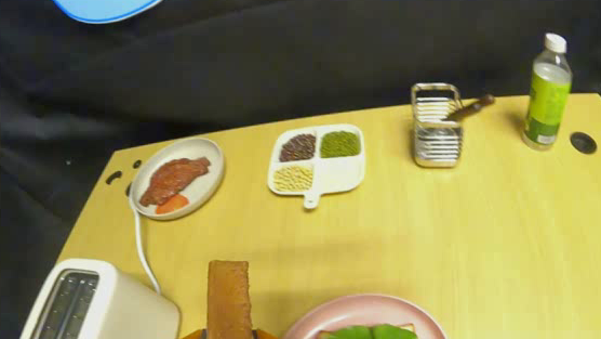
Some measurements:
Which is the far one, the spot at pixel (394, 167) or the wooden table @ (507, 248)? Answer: The spot at pixel (394, 167) lies farther out.
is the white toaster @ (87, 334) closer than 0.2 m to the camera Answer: No.
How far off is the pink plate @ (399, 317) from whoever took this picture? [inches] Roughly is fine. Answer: About 14 in.
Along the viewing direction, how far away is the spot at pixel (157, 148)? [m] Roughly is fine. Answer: About 0.80 m from the camera.
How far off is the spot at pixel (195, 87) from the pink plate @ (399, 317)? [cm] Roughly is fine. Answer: roughly 61 cm
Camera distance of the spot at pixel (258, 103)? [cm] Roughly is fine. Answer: About 73 cm.
